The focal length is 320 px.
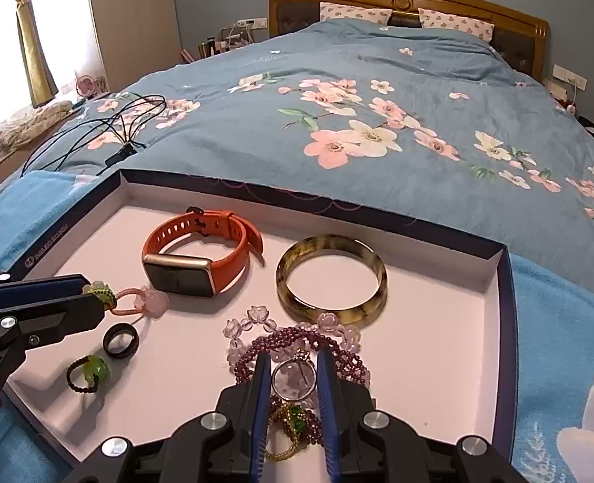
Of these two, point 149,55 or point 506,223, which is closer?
point 506,223

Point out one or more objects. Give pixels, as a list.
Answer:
- clear round crystal (292, 380)
- gold-wire green ring (290, 424)
- green-stone bead ring (90, 372)
- black ring (120, 340)

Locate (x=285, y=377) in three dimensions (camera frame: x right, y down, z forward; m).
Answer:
(-0.005, 0.059, 0.132)

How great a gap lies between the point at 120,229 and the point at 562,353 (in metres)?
0.32

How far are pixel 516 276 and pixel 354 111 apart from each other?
43.3cm

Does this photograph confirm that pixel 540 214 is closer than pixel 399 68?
Yes

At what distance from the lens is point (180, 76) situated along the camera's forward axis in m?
1.03

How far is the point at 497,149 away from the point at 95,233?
0.70m

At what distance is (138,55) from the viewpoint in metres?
2.03

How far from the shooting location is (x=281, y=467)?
0.355ft

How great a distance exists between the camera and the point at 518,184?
0.43m

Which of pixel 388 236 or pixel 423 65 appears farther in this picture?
pixel 423 65

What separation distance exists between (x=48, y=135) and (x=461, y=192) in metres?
2.27

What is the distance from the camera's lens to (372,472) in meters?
0.06

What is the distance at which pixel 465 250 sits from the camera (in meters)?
0.17

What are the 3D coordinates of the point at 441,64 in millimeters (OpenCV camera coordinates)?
(623, -794, 1165)

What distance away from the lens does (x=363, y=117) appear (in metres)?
0.51

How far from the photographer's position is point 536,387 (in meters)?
0.12
